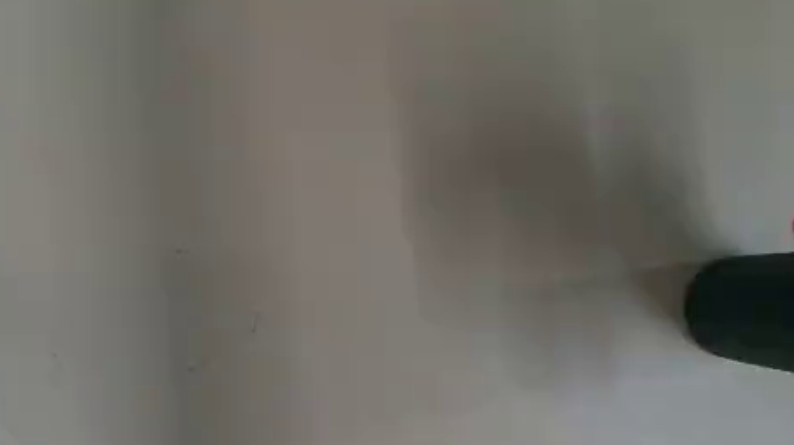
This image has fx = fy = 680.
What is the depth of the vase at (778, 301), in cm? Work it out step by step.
Physical size ≈ 9.1 cm
Edges: (766, 367), (788, 253)
Size in the image = √((788 − 766)² + (367 − 253)²) = 116 px
Depth = focal length × physical size ÷ size in the image = 680 × 9.1 ÷ 116 = 53.3 cm
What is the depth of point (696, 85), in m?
0.63
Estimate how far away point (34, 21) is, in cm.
64.6
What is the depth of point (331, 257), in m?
0.65
